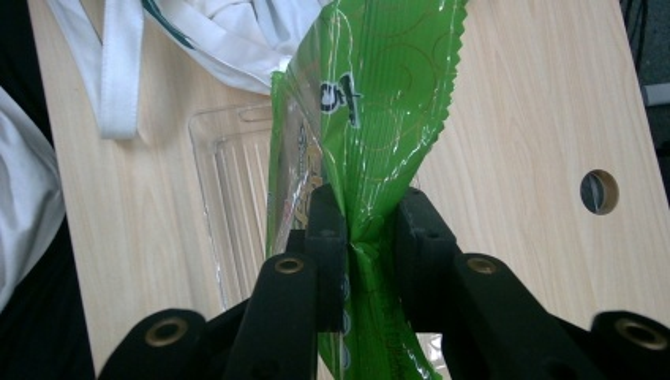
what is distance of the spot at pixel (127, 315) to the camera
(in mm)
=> 287
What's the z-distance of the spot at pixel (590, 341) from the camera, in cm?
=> 5.6
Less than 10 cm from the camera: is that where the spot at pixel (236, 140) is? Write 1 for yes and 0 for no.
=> 0
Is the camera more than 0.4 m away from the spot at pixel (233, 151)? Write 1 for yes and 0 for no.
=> 0
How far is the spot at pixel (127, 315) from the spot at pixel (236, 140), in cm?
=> 17.5
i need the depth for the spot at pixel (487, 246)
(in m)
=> 0.345
